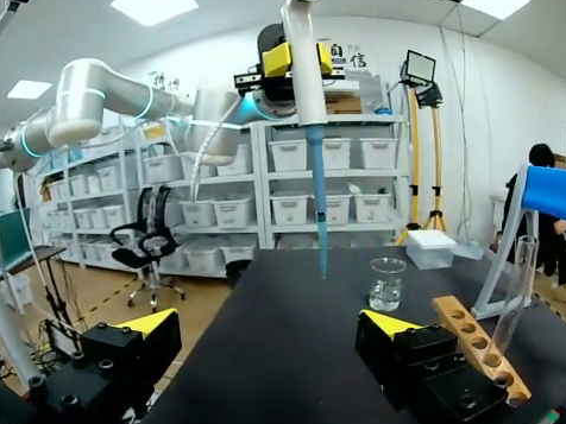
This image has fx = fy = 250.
> I want the depth gap: how far behind the pipette at [303, 67] is point [203, 27]?
Options: 1.88 metres | 3.83 metres
1.88 metres
> What depth would a depth sensor at the camera report for point [180, 86]?
Options: 1.50 metres | 2.38 metres | 3.77 metres
2.38 metres
> Point [478, 204] is further than point [365, 165] by how much?
Options: 0.58 metres | 1.12 metres | 0.30 metres | 0.16 metres
0.30 metres
